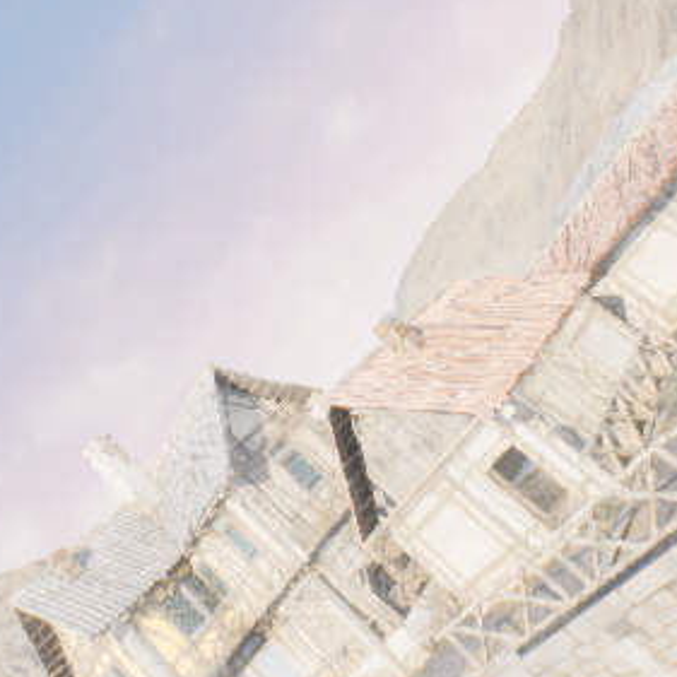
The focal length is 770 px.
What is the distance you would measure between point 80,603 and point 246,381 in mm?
8238

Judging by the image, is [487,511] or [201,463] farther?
[201,463]

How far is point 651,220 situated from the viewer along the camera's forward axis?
23.2 m

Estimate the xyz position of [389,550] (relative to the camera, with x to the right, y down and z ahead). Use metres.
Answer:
(1.34, 6.03, 24.30)

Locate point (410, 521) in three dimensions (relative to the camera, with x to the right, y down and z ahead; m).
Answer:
(1.68, 4.39, 20.53)

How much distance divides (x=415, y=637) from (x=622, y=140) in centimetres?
2495

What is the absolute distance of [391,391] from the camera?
18.5m

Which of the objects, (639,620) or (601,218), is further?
(601,218)

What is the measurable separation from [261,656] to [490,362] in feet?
43.1

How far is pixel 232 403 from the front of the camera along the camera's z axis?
25.0 metres

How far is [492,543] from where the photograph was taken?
19440mm

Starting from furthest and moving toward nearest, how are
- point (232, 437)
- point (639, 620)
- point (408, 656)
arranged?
1. point (232, 437)
2. point (408, 656)
3. point (639, 620)

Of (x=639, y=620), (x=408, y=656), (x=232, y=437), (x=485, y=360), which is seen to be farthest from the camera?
(x=232, y=437)

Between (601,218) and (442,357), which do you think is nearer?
(442,357)

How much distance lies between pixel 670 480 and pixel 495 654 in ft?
16.4

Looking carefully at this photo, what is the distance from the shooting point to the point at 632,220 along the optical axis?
22569mm

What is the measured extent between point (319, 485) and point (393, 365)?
6199 mm

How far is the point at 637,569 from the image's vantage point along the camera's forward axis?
13.4 meters

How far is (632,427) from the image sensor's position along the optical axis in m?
17.9

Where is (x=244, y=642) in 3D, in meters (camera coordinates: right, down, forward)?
(-3.13, 9.29, 25.88)

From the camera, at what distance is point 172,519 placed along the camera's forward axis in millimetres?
26230

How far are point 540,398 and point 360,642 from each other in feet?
33.8

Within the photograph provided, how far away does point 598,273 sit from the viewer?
24767 millimetres
